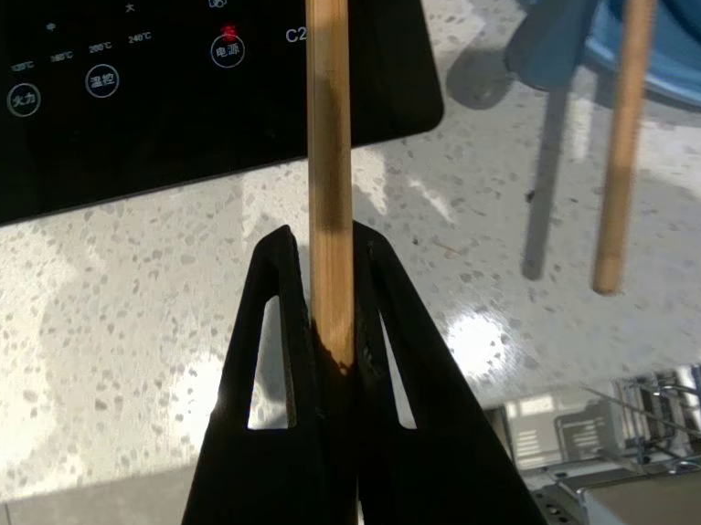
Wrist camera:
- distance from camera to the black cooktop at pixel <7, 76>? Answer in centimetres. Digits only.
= 20.9
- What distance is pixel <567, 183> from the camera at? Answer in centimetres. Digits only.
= 21.6
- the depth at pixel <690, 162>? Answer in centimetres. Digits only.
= 21.5
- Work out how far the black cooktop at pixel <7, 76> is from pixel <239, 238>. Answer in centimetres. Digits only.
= 10.9
